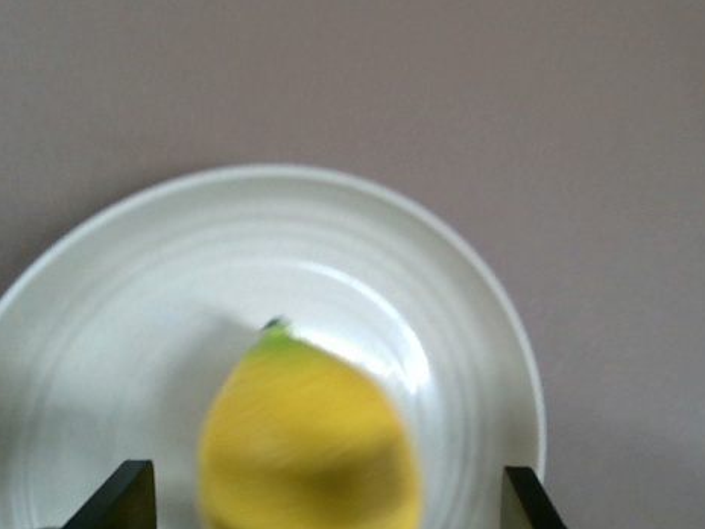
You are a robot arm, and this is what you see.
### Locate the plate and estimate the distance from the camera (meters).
column 75, row 341, 0.188 m

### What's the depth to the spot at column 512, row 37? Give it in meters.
0.244

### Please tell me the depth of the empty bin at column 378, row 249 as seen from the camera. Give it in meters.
not in the image

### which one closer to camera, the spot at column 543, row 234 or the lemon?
lemon

